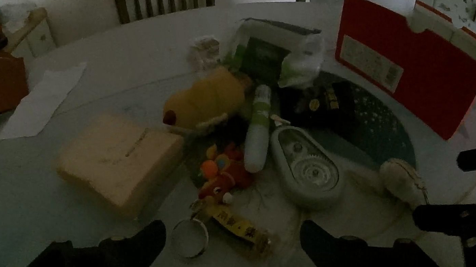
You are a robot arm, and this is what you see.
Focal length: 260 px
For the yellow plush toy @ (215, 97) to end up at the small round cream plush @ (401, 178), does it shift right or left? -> Right.
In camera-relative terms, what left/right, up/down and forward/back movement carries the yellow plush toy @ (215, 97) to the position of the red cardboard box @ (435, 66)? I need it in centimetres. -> 24.2 cm to the right, 5.3 cm up and 0.7 cm back.
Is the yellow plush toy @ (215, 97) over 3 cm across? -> Yes.
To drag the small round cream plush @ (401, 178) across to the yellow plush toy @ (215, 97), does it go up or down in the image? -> Up.
